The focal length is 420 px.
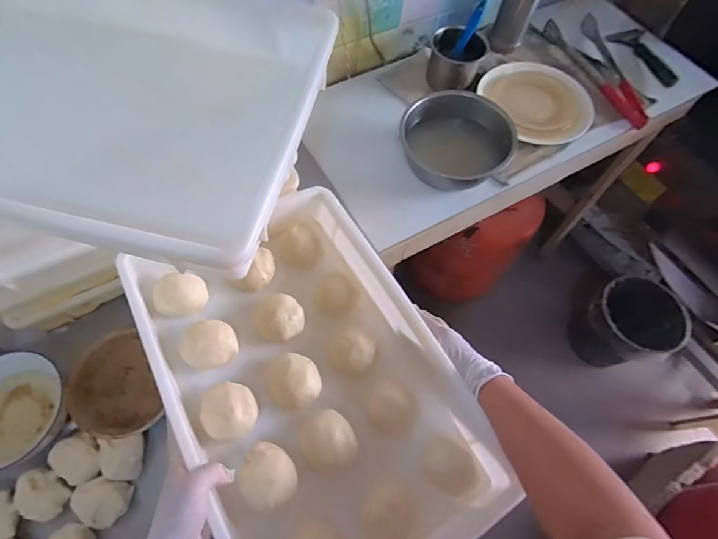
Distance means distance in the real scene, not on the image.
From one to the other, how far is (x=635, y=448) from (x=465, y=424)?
1.304m

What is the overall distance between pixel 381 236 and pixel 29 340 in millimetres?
637

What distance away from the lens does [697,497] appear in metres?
1.059

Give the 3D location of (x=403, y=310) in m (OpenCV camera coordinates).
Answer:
(0.057, 0.055, 0.563)

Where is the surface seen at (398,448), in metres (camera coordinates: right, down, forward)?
(0.045, 0.211, 0.501)

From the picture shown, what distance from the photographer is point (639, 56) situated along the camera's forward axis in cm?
102.1

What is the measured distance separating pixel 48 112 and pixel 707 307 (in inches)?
71.66

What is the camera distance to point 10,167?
1.674 feet

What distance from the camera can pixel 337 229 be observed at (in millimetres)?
624

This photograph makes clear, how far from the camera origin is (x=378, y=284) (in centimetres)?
59.2

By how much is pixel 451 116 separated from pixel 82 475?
823 mm

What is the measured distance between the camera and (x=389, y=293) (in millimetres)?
579

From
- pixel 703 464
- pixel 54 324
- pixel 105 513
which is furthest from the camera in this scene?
pixel 703 464

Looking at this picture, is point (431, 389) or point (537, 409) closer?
point (537, 409)

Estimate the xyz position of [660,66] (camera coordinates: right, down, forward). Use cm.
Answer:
(67.4, -45.4, 99.3)

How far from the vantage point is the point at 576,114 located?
90.6 centimetres

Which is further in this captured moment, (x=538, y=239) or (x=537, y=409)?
(x=538, y=239)

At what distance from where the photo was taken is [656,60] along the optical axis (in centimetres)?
100.5

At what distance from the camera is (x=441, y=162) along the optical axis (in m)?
0.841

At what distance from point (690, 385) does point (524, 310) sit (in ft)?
1.913

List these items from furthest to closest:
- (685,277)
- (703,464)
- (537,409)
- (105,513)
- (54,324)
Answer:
1. (685,277)
2. (703,464)
3. (54,324)
4. (105,513)
5. (537,409)

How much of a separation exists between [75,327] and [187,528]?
0.430 m

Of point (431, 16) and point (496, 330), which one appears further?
point (496, 330)
